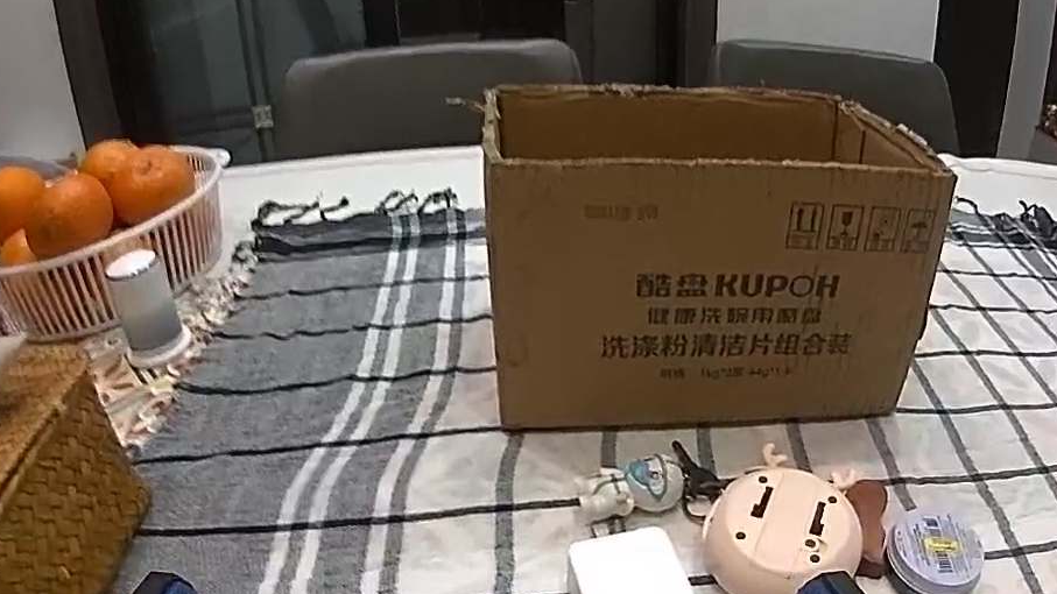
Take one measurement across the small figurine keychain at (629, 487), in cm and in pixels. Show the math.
True size ≈ 5.0 cm
Edge pixels: (579, 496), (685, 478)
Size in pixels = √((685 - 579)² + (496 - 478)²) = 108 px
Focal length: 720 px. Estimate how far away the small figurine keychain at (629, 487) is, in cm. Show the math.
Depth = focal length · true size / size in pixels = 720 · 5.0 / 108 = 33.3 cm
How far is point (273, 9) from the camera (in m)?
1.49
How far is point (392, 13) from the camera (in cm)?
148.6
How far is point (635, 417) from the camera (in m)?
0.37
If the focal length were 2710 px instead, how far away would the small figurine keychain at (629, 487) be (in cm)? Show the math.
Depth = focal length · true size / size in pixels = 2710 · 5.0 / 108 = 125.5 cm
